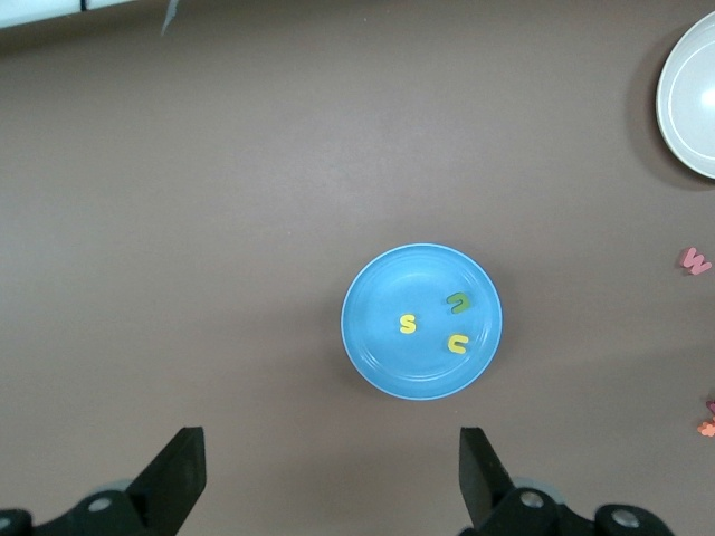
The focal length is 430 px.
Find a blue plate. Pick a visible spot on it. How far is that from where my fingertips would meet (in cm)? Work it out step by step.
Where the fingertips would meet: at (333, 436), depth ≈ 16.4 cm
Blue plate: at (420, 321), depth ≈ 54.8 cm
Forward = object depth - fingertip depth = 54.8 - 16.4 = 38.4 cm
Right of the fingertips ≈ 8.6 cm
Down from the fingertips ≈ -0.1 cm
Total distance = √(forward² + right² + down²) = √(38.4² + 8.6² + (-0.1)²) = 39.4 cm
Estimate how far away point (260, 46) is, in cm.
51.9
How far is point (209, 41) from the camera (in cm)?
52.0
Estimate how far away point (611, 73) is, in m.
0.512
